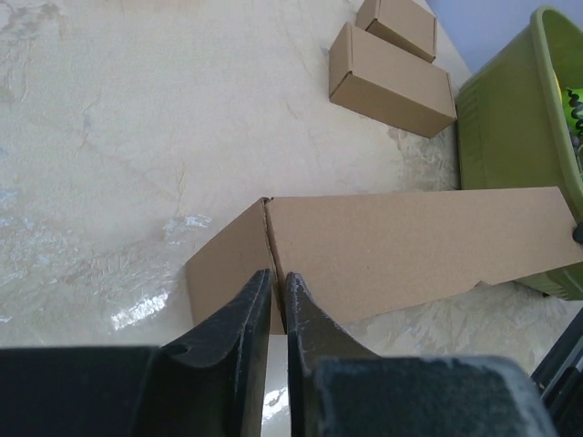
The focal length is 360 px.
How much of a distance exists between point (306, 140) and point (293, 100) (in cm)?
5.7

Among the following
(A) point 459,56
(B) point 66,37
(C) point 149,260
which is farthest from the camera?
(A) point 459,56

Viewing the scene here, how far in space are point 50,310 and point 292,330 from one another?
255 millimetres

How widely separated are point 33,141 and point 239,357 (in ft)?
1.070

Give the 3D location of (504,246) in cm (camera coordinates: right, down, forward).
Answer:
(12.7, 1.5, 21.6)

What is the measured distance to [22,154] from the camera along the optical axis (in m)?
0.289

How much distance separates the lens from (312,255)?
15.9 cm

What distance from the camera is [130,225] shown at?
1.009ft

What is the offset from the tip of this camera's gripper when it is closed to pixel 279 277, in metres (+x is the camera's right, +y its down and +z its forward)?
(0.000, -0.001, 0.004)

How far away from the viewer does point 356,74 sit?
0.436m

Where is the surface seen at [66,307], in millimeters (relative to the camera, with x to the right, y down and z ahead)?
(-175, 65, 266)

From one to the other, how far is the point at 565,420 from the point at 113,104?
64.0 centimetres

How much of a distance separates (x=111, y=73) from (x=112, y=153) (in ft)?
0.298

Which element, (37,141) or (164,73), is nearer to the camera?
(37,141)

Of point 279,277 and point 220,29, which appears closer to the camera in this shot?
point 279,277

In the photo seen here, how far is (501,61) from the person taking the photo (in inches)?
19.71

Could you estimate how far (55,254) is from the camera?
0.275 metres

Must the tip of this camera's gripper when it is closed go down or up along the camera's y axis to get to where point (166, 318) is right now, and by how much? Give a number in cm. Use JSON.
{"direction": "down", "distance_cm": 5.6}

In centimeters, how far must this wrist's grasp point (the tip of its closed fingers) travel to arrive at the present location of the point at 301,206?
3.8

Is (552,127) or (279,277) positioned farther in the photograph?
(552,127)

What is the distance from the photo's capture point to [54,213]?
0.933 ft

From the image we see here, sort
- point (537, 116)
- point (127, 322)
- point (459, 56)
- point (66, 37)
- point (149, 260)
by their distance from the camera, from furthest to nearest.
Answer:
point (459, 56) → point (537, 116) → point (66, 37) → point (149, 260) → point (127, 322)

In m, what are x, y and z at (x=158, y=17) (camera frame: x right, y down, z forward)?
(-0.156, -0.230, 0.397)

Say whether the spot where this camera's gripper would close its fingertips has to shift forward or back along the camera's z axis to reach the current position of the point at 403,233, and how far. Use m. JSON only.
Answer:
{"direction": "forward", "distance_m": 0.035}

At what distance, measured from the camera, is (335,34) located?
0.531 metres

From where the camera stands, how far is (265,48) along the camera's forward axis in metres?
0.455

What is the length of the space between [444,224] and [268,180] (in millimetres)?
224
